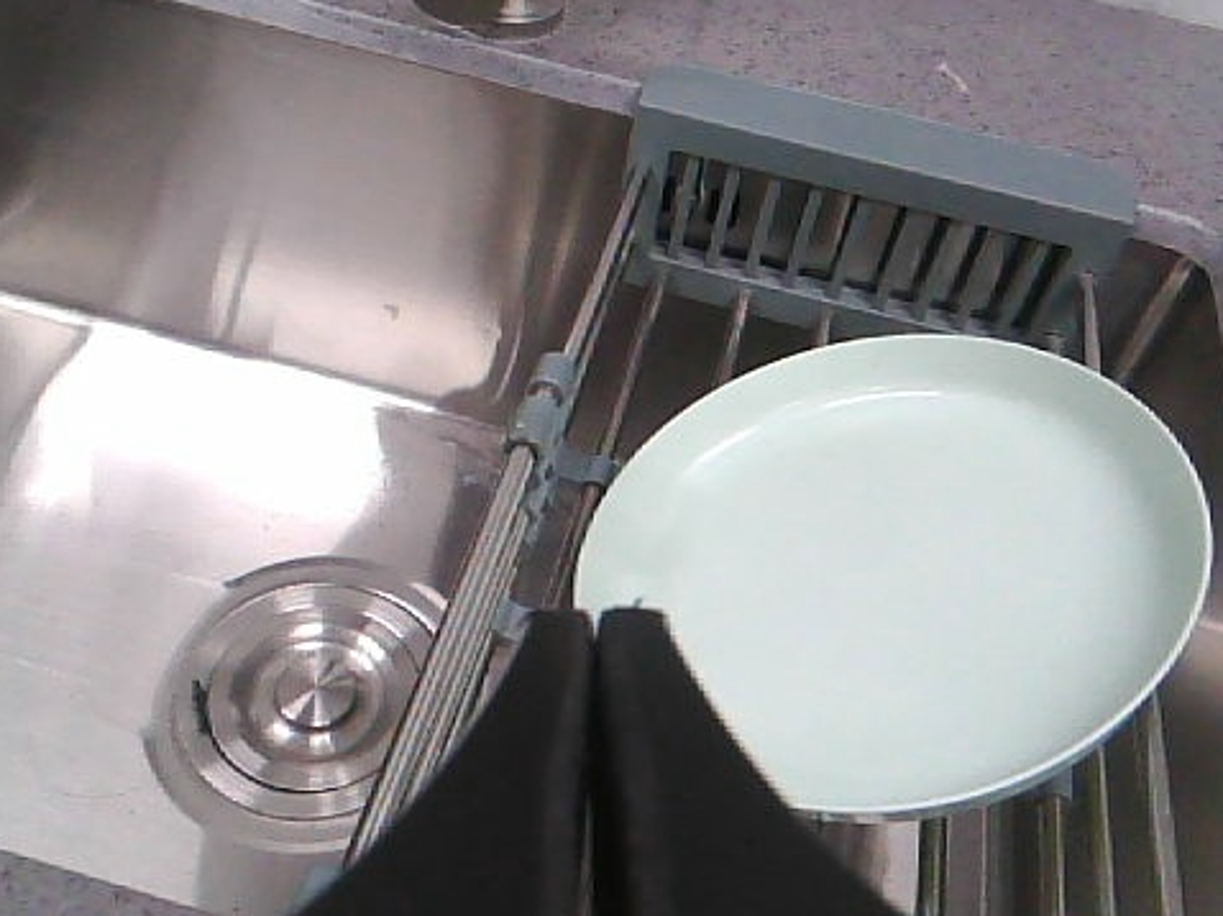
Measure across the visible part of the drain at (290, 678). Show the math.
True size ≈ 12.9 cm
Endpoints: (225, 835), (340, 559)
Size in pixels = √((340 − 225)² + (835 − 559)²) = 299 px
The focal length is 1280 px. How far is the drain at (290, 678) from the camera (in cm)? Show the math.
Distance from the camera = focal length × true size ÷ size in pixels = 1280 × 12.9 ÷ 299 = 55.2 cm
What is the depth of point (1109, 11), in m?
0.607
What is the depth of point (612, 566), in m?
0.411
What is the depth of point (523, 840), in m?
0.078
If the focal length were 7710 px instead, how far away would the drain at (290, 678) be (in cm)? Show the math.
Distance from the camera = focal length × true size ÷ size in pixels = 7710 × 12.9 ÷ 299 = 332.6 cm
